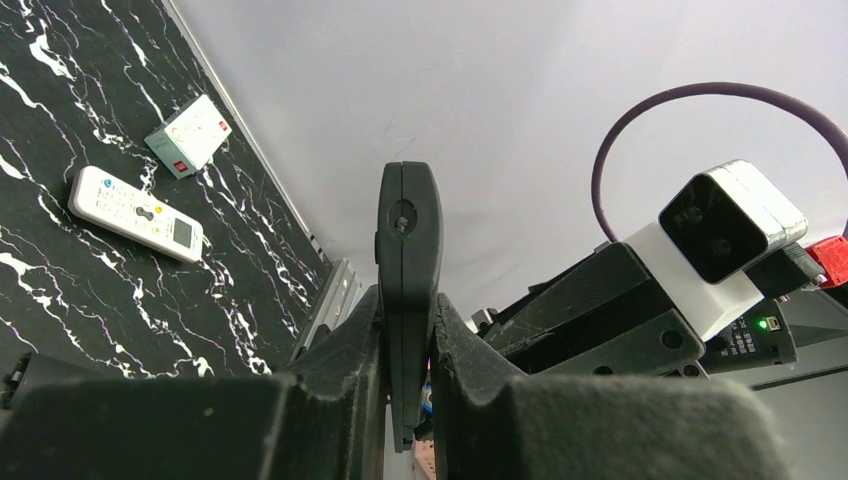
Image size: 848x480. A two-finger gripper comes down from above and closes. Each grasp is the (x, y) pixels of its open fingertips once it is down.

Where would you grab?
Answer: [[126, 262], [134, 183]]

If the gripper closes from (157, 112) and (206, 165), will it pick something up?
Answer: Yes

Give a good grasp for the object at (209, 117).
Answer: [[159, 104], [212, 163]]

